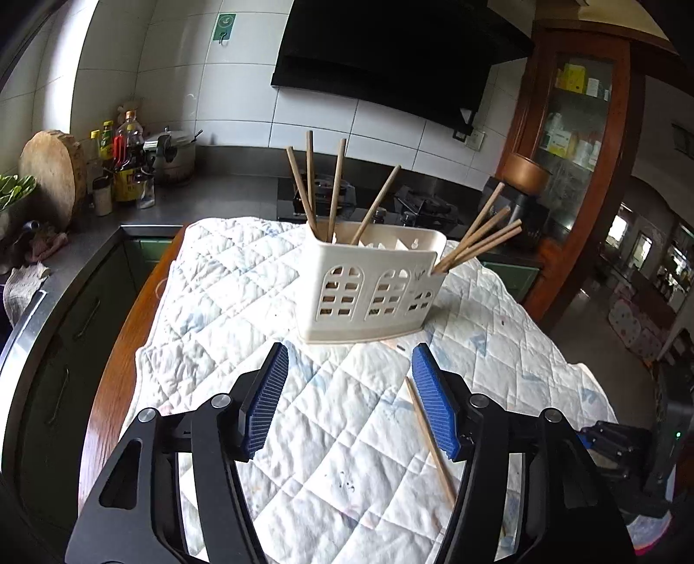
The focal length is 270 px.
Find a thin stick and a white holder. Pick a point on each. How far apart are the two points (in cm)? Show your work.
Thin stick: pixel (391, 179), depth ~ 31.3 cm
White holder: pixel (377, 288), depth ~ 31.2 cm
Offset in the image plane ~ 13.6 cm
Depth offset = 31.3 - 31.2 = 0.1 cm
Straight-line distance = sqrt(offset in the image plane**2 + depth offset**2) = sqrt(13.6**2 + 0.1**2) = 13.6 cm
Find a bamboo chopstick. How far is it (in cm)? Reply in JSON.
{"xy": [461, 247], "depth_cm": 29.4}
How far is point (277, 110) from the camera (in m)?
0.89
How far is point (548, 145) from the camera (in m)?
0.95
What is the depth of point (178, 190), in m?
0.73
